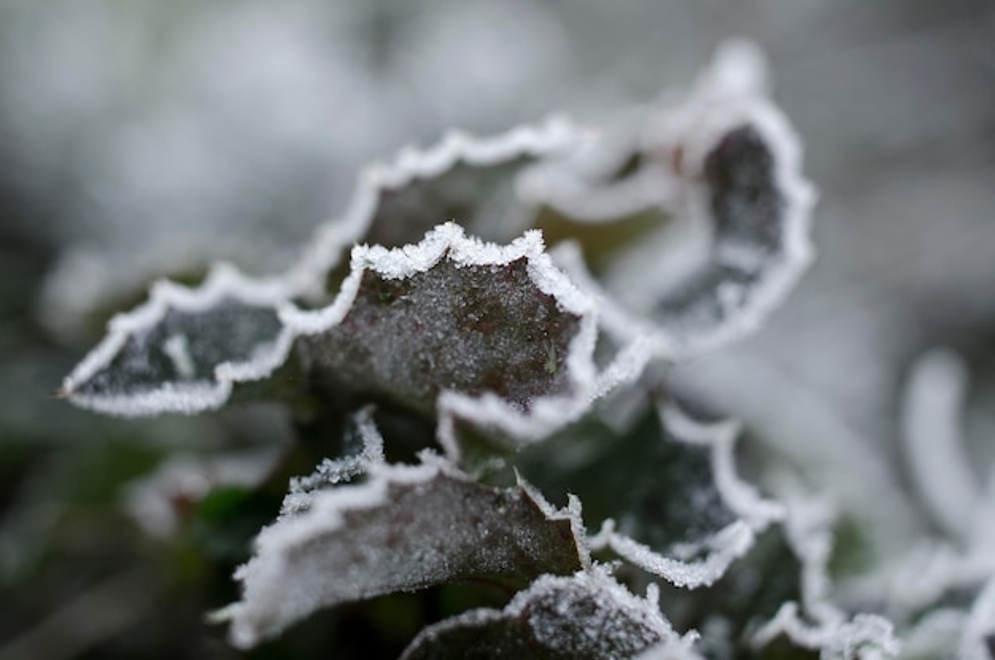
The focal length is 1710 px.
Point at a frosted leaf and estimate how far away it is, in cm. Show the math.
Position in the image: (369, 337)
Endpoints: (83, 361), (593, 328)
Size in pixels = sqrt((593 - 83)**2 + (361 - 328)**2) = 511 px
True size ~ 3.6 cm
Distance = focal length * true size / size in pixels = 1710 * 3.6 / 511 = 12.0 cm
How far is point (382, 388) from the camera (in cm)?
12.5
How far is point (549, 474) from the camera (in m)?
0.140
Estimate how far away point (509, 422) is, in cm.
11.2
